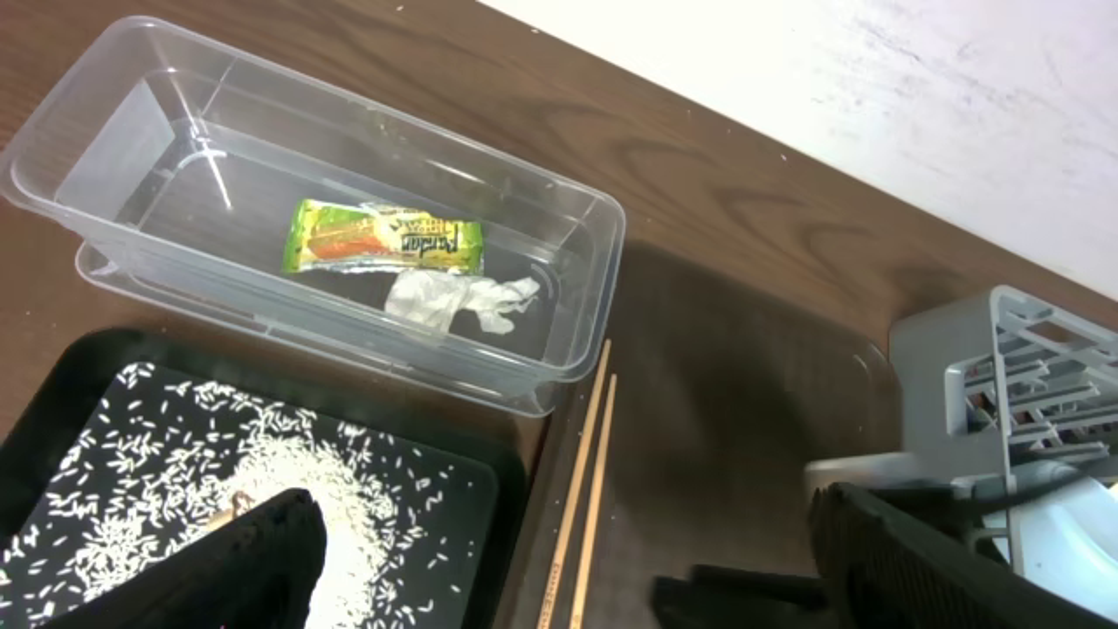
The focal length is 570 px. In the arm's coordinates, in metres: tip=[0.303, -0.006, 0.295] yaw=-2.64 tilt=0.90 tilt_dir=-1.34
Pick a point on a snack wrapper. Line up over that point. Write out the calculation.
Snack wrapper: pixel (386, 243)
Where the gripper would land: (411, 542)
Gap right in the image ≈ -0.040 m
Gap up in the image ≈ 0.201 m
Image right, in the arm's axes = (cos(yaw), sin(yaw)) = (cos(-2.64), sin(-2.64)) = (-0.877, -0.481)
Image up, in the arm's axes = (-sin(yaw), cos(yaw)) = (0.481, -0.877)
Move = gap right × image right + gap up × image up = -0.040 × (-0.877, -0.481) + 0.201 × (0.481, -0.877) = (0.132, -0.157) m
New position = tip + move = (0.303, -0.006) + (0.132, -0.157) = (0.435, -0.163) m
Length of the move = √(0.132² + (-0.157)²) = 0.205 m
Lined up before the move (within 0.02 m)? 0.205 ≥ 0.02, so no
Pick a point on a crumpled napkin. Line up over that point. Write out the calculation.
Crumpled napkin: pixel (458, 301)
Where the gripper would land: (411, 542)
Gap right in the image ≈ 0.013 m
Gap up in the image ≈ 0.159 m
Image right, in the arm's axes = (cos(yaw), sin(yaw)) = (cos(-2.64), sin(-2.64)) = (-0.877, -0.481)
Image up, in the arm's axes = (-sin(yaw), cos(yaw)) = (0.481, -0.877)
Move = gap right × image right + gap up × image up = 0.013 × (-0.877, -0.481) + 0.159 × (0.481, -0.877) = (0.065, -0.146) m
New position = tip + move = (0.303, -0.006) + (0.065, -0.146) = (0.368, -0.152) m
Length of the move = √(0.065² + (-0.146)²) = 0.160 m
Lined up before the move (within 0.02 m)? 0.160 ≥ 0.02, so no
